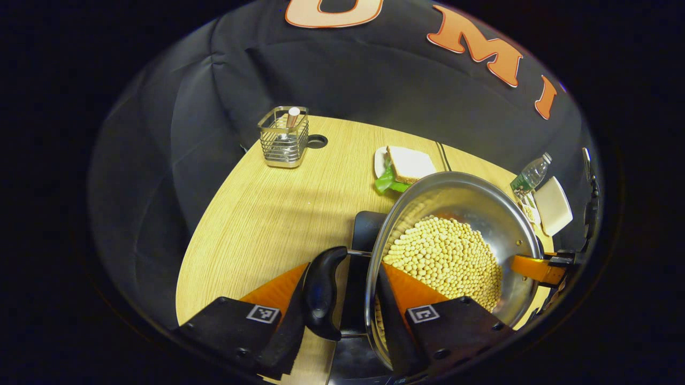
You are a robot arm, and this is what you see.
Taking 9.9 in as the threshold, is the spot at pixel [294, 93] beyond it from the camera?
yes
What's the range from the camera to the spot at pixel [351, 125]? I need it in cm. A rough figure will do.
45 cm
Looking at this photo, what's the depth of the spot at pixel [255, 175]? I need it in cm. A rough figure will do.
31 cm
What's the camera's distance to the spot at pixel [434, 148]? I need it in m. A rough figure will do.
0.44 m
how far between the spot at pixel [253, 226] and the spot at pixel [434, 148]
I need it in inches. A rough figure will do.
20 in
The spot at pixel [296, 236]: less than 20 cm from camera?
no
